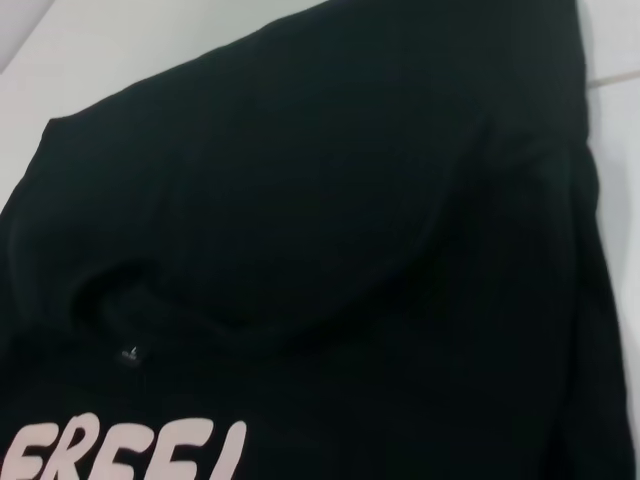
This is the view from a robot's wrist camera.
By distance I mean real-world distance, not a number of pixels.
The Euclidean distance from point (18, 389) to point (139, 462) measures 14 centimetres.
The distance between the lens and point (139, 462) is 30 centimetres.
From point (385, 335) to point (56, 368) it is 23 centimetres.
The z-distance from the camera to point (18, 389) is 39 centimetres.
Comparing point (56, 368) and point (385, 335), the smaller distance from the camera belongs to point (385, 335).
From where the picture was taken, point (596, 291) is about 24 centimetres away.
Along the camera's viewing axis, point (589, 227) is 25 centimetres out.
